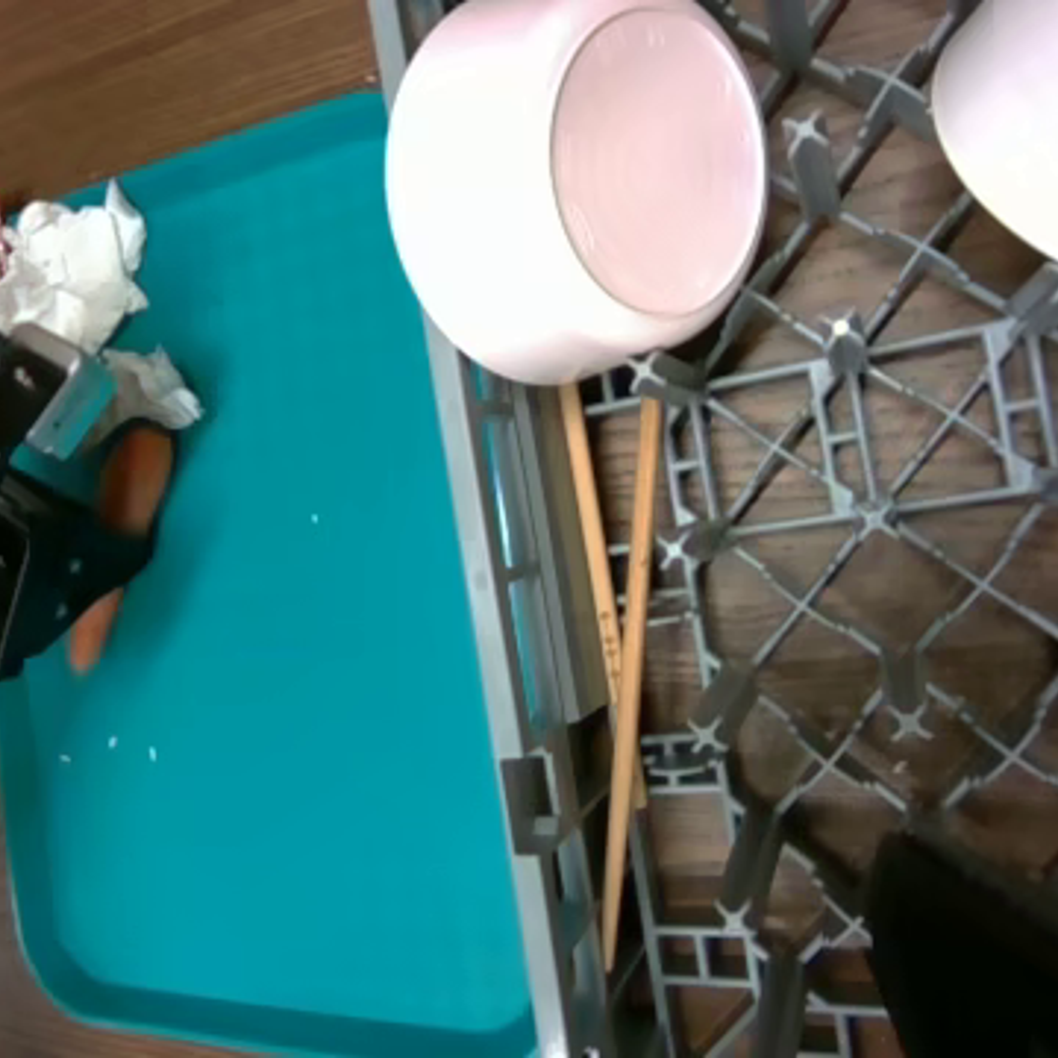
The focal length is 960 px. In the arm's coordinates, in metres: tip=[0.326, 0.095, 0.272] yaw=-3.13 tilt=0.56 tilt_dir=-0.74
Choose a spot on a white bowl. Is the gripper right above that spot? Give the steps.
White bowl: pixel (577, 163)
Going straight down, the gripper lands at: (737, 582)
Gap right in the picture ~ -0.030 m
Gap up in the picture ~ 0.118 m
Picture right, in the arm's axes = (cos(yaw), sin(yaw)) = (cos(-3.13), sin(-3.13)) = (-1.000, -0.012)
Picture up, in the arm's axes = (-sin(yaw), cos(yaw)) = (0.012, -1.000)
Move = gap right * picture right + gap up * picture up = -0.030 * (-1.000, -0.012) + 0.118 * (0.012, -1.000) = (0.031, -0.118) m
Target = tip + move = (0.326, 0.095) + (0.031, -0.118) = (0.357, -0.023) m
Distance to move = sqrt(0.031**2 + (-0.118)**2) = 0.122 m
Lined up (within 0.02 m)? 0.122 >= 0.02, so no
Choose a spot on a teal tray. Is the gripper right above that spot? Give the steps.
Teal tray: pixel (263, 883)
Going straight down, the gripper lands at: (737, 582)
Gap right in the picture ~ -0.209 m
Gap up in the picture ~ -0.155 m
Picture right, in the arm's axes = (cos(yaw), sin(yaw)) = (cos(-3.13), sin(-3.13)) = (-1.000, -0.012)
Picture up, in the arm's axes = (-sin(yaw), cos(yaw)) = (0.012, -1.000)
Move = gap right * picture right + gap up * picture up = -0.209 * (-1.000, -0.012) + (-0.155) * (0.012, -1.000) = (0.207, 0.158) m
Target = tip + move = (0.326, 0.095) + (0.207, 0.158) = (0.533, 0.253) m
Distance to move = sqrt(0.207**2 + 0.158**2) = 0.260 m
Lined up (within 0.02 m)? 0.260 >= 0.02, so no
